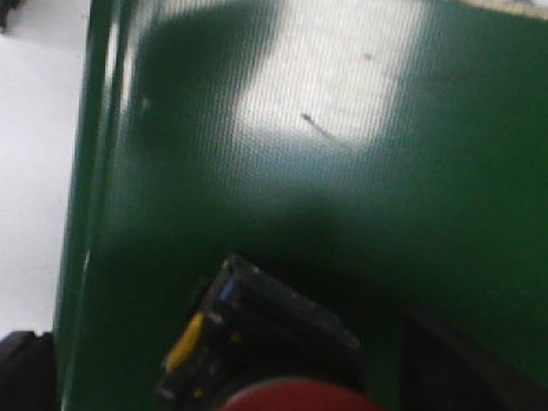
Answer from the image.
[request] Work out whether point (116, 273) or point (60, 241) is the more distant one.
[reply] point (60, 241)
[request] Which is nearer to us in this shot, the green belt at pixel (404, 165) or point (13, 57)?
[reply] the green belt at pixel (404, 165)
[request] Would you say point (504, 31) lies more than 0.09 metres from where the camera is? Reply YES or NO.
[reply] YES
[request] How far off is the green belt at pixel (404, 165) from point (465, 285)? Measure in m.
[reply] around 0.036 metres
